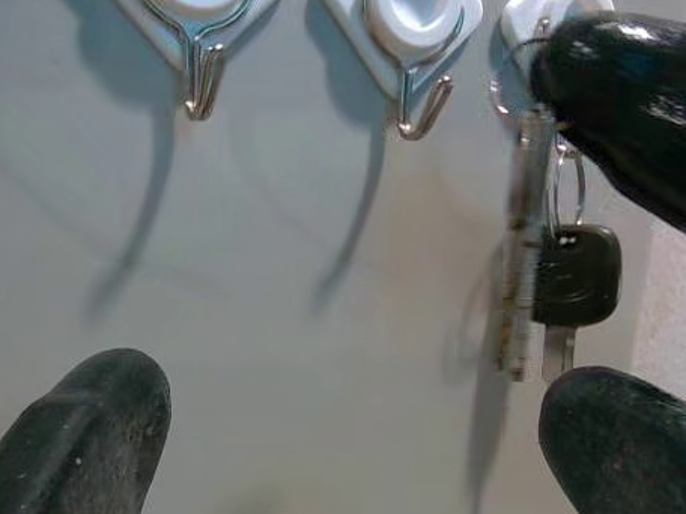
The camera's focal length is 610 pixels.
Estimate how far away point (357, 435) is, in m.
0.18
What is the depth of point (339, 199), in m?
0.17
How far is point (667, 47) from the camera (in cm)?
9.9
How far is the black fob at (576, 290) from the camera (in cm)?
20.3
